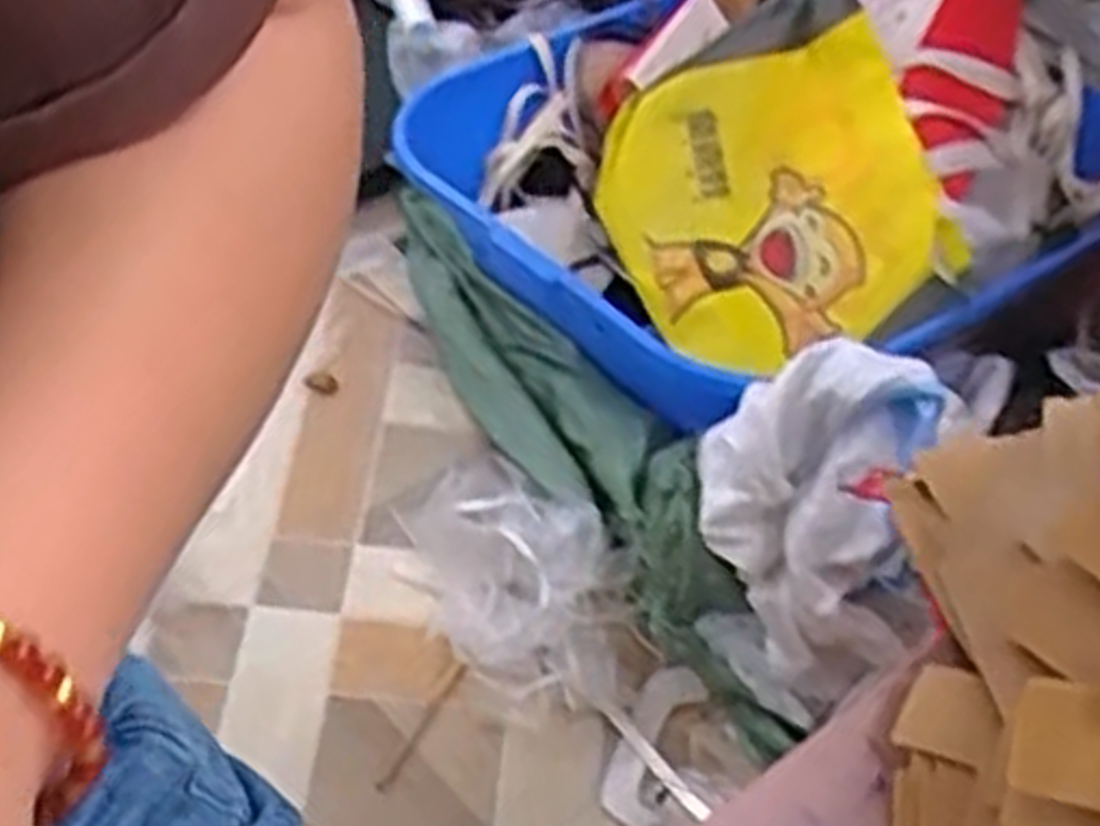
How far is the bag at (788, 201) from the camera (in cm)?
123.3
